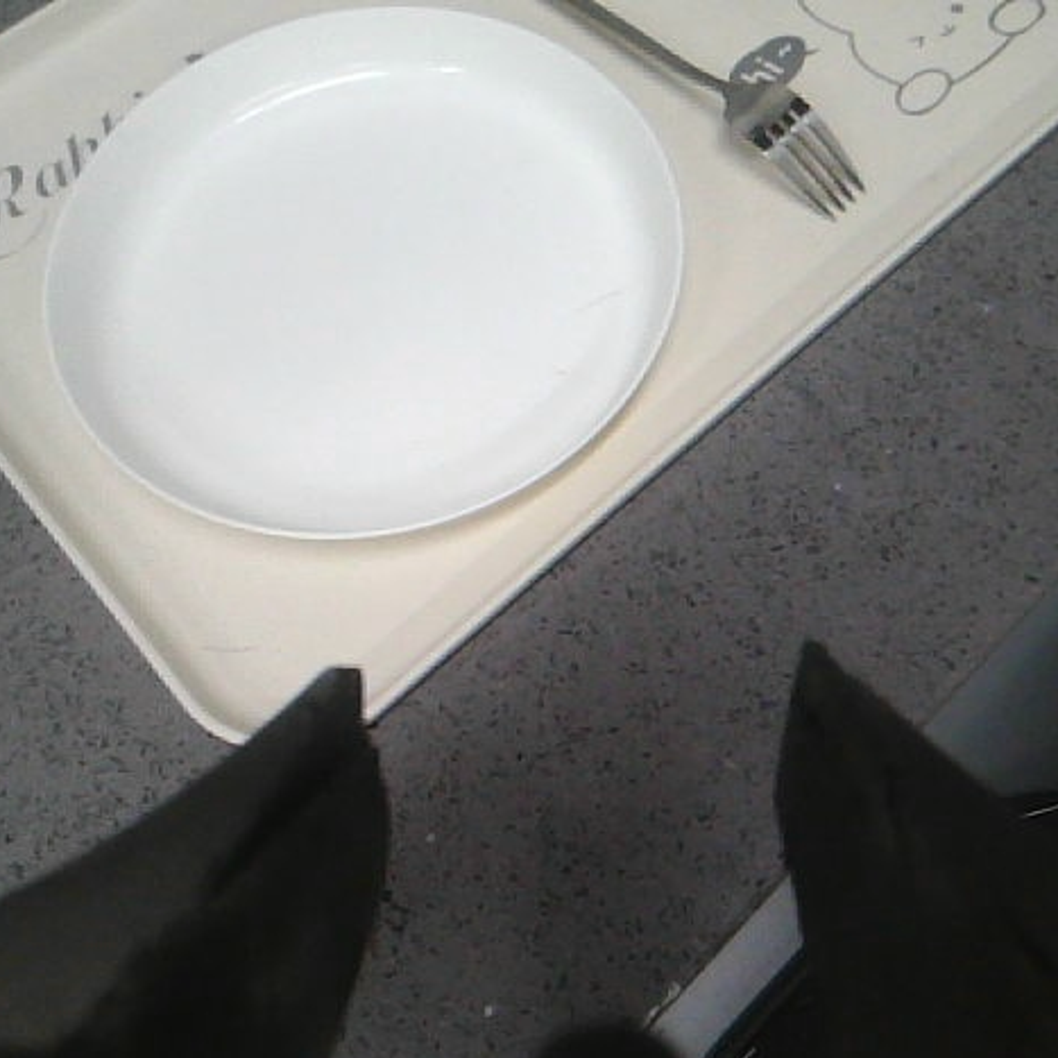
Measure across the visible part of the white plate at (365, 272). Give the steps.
Physical span ≈ 18.3 cm
Opposite edges: (48, 324), (678, 219)
Span in pixels = √((678 − 48)² + (324 − 219)²) = 639 px
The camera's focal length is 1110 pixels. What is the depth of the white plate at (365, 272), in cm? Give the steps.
Distance from the camera = focal length × physical span ÷ span in pixels = 1110 × 18.3 ÷ 639 = 31.8 cm
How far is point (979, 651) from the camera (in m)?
0.286
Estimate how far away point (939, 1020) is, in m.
0.082
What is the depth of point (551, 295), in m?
0.331
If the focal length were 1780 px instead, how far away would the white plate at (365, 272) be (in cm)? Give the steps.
Distance from the camera = focal length × physical span ÷ span in pixels = 1780 × 18.3 ÷ 639 = 51.0 cm
